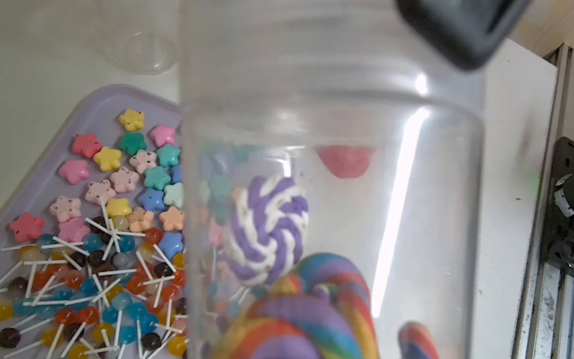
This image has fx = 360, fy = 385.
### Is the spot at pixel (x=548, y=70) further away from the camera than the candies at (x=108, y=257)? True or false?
True.

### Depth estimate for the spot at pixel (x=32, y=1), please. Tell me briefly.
Close to 462 mm.

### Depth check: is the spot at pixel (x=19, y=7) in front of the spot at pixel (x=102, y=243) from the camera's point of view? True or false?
False.

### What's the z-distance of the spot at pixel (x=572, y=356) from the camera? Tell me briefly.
341 mm or so.

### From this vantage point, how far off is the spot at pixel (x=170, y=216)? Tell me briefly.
Roughly 348 mm.

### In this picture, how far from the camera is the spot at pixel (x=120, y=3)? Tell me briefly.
Somewhere near 371 mm.

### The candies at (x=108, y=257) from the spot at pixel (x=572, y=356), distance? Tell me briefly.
They're about 486 mm apart.

